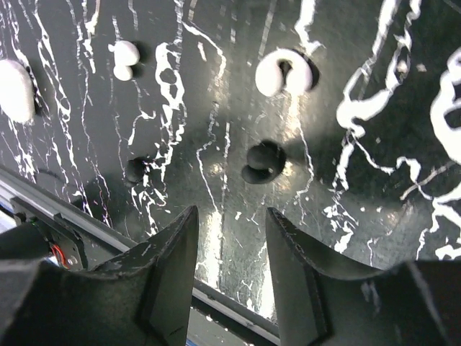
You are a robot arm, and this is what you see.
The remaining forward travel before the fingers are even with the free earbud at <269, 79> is five centimetres.
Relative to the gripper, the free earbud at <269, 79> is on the right.
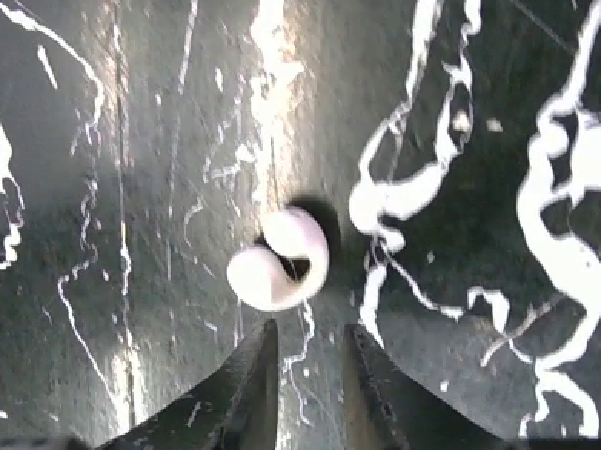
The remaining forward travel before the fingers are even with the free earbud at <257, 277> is two centimetres.
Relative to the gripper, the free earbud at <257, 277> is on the left.
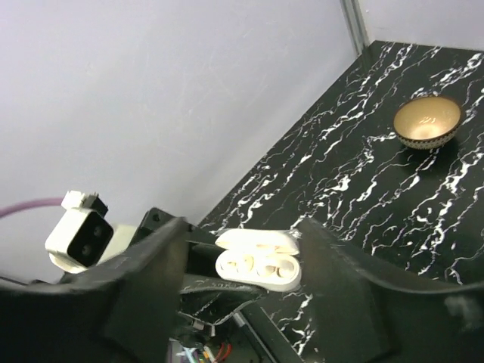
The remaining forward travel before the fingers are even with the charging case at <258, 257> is two centimetres.
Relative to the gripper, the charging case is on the right.
